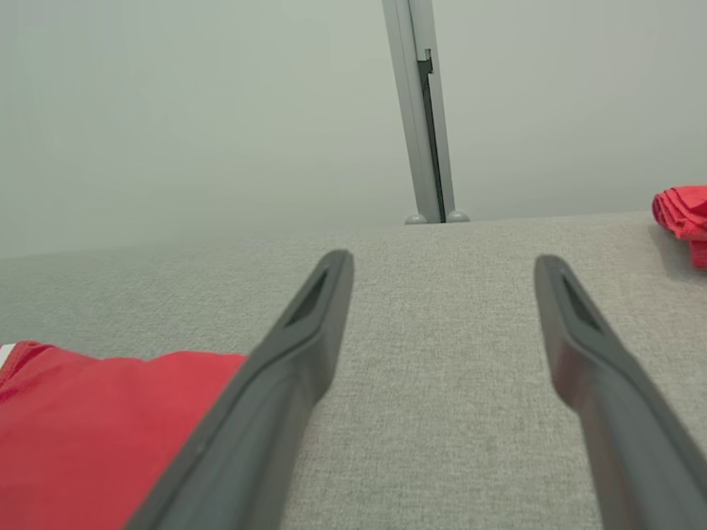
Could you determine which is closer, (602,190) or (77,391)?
(77,391)

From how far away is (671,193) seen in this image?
33.5 cm

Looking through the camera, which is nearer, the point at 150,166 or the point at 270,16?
the point at 270,16

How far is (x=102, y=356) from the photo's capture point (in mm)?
374

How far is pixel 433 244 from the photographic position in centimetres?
42.8

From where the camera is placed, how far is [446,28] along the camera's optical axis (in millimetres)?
619

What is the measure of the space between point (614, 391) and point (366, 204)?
743 mm

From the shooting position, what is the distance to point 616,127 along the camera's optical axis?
60.9 cm

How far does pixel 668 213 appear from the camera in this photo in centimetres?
32.3

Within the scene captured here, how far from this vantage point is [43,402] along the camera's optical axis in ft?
0.977

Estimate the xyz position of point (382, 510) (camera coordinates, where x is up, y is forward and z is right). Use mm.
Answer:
(-110, 214, 14)

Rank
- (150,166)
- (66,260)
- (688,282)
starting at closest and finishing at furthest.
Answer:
(688,282) < (66,260) < (150,166)

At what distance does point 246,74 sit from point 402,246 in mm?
462

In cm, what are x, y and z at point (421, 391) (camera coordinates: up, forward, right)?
(-7.1, 26.4, 3.9)

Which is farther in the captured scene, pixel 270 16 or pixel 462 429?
pixel 270 16

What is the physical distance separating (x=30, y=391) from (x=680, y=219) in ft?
1.423

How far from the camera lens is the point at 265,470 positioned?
6.8 centimetres

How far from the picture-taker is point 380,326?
1.062ft

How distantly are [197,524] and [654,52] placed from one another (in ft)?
2.347

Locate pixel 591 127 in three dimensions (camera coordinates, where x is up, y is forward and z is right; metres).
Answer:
(0.204, 0.621, 0.346)

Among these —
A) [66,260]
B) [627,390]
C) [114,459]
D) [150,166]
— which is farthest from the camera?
[150,166]

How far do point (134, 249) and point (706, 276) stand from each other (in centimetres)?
58.2

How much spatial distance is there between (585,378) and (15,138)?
3.658 feet
